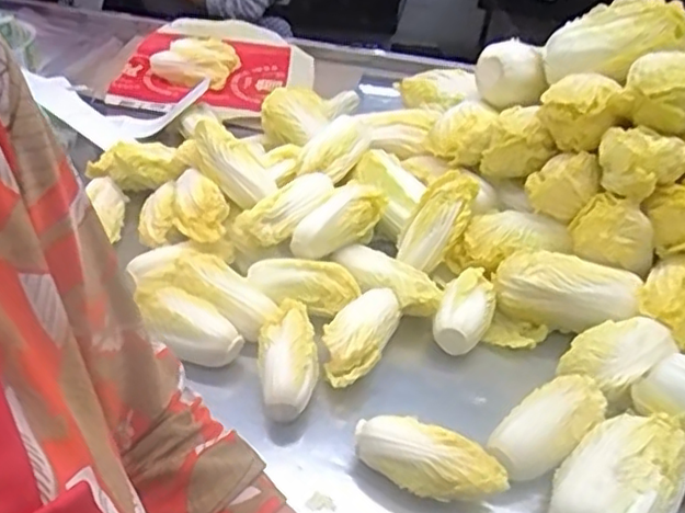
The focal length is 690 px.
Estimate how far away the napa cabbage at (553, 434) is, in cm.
57.2
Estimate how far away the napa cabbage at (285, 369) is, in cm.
60.7
